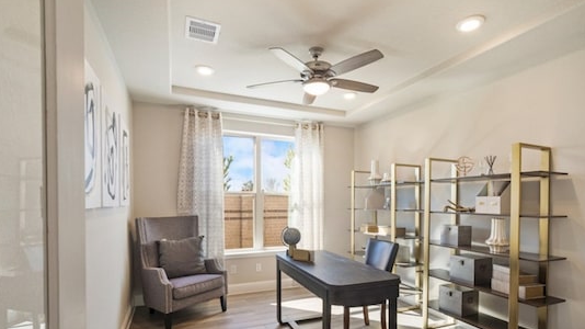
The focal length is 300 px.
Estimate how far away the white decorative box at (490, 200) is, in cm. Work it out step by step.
Edges: (475, 198), (509, 198)
Real span ≈ 30.1 cm
Span in the image = 509 − 475 = 34 px
Depth = focal length × real span / span in the image = 300 × 30.1 / 34 = 265.6 cm
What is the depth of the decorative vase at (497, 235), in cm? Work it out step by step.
Edges: (496, 217), (496, 252)
Real span ≈ 31.0 cm
Span in the image = 252 − 217 = 35 px
Depth = focal length × real span / span in the image = 300 × 31.0 / 35 = 265.7 cm
